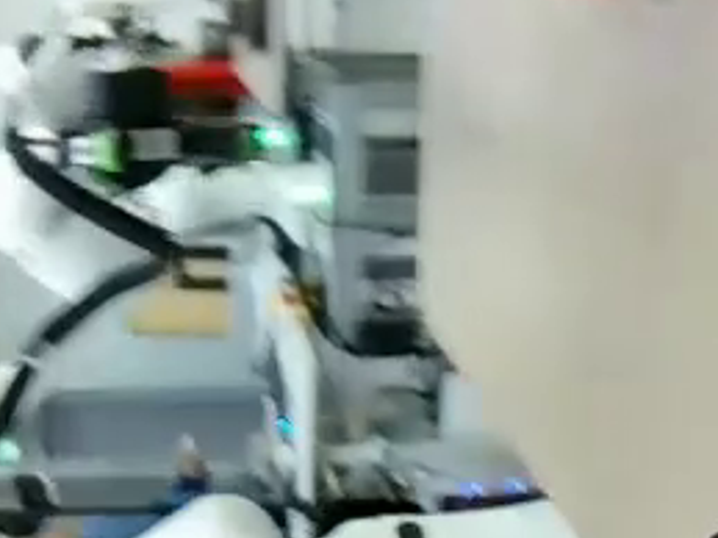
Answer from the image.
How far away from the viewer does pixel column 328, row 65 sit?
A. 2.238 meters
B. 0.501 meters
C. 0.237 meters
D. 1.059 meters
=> A. 2.238 meters
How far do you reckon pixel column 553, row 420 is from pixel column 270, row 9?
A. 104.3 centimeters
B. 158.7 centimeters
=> B. 158.7 centimeters
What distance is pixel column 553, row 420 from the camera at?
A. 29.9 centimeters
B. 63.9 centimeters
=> B. 63.9 centimeters
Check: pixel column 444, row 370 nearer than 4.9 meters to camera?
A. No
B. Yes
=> B. Yes
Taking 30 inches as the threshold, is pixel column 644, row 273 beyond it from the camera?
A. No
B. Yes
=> A. No
